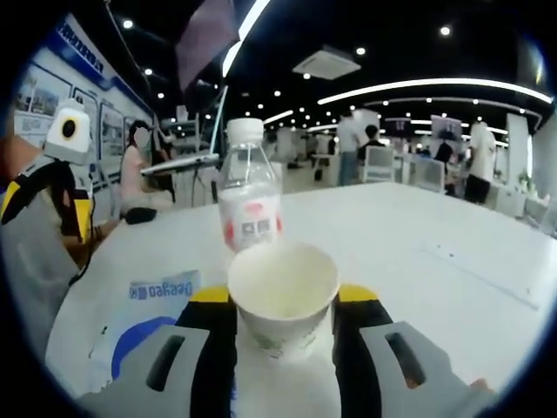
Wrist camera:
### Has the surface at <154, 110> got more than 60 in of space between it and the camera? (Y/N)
Y

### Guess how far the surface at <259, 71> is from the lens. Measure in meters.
3.155 m

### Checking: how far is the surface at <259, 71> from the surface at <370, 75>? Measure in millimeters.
2391 mm

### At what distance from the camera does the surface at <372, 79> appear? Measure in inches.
122.2 in

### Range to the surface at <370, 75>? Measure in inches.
115.4 in

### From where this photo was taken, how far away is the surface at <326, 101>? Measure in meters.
4.495 m

